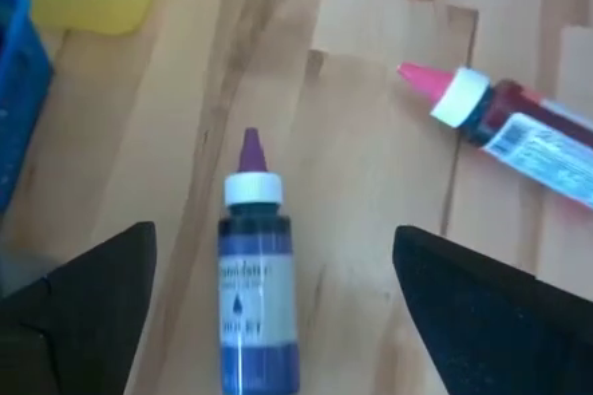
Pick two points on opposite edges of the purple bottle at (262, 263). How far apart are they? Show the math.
True size ≈ 3.3 cm
Edge pixels: (219, 266), (294, 262)
Size in pixels = √((294 - 219)² + (266 - 262)²) = 75 px
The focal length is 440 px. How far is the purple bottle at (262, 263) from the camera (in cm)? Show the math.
Depth = focal length · true size / size in pixels = 440 · 3.3 / 75 = 19.4 cm
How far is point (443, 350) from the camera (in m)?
0.086
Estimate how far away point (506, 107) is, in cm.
19.4
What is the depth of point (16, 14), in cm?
19.8
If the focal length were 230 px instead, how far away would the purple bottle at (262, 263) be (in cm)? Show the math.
Depth = focal length · true size / size in pixels = 230 · 3.3 / 75 = 10.1 cm
